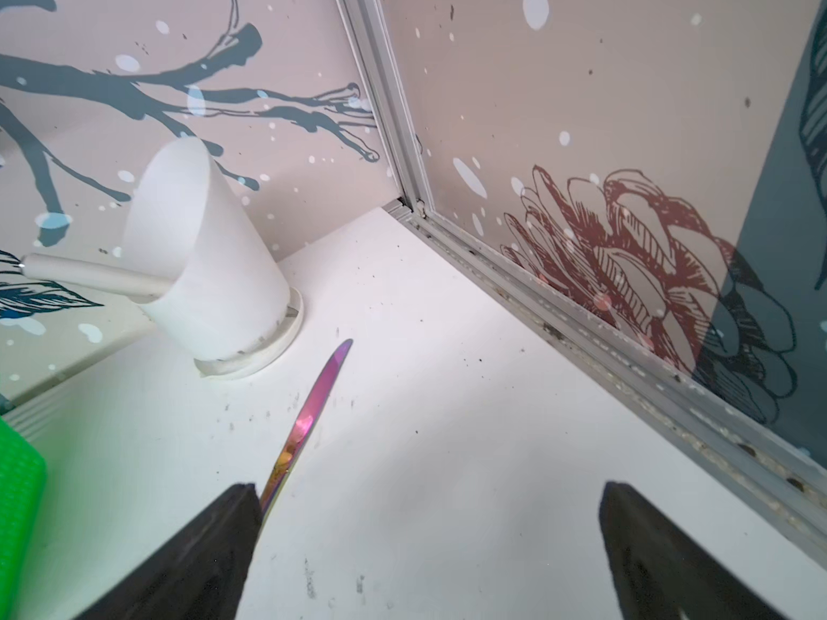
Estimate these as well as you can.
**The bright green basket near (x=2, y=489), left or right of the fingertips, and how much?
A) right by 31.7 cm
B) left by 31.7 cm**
B)

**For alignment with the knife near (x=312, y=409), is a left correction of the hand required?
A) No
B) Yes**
B)

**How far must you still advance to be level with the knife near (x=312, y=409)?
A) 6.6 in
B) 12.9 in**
A)

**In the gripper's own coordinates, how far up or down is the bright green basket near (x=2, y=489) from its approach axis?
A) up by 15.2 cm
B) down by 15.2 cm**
B)

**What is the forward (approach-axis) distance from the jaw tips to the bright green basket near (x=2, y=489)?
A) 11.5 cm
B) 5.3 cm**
A)

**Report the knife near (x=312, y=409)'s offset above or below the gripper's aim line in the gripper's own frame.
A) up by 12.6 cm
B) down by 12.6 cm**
B)

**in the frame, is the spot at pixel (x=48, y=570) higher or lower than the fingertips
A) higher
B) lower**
B)

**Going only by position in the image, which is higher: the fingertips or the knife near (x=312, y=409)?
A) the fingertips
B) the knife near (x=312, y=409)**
B)

